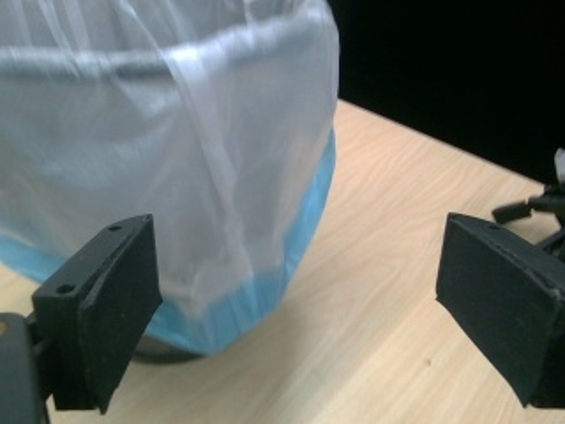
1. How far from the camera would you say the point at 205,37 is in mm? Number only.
335
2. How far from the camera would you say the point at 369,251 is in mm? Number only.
456
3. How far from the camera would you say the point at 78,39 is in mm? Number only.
302
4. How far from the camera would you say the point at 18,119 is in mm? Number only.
146
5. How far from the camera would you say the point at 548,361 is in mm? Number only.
70
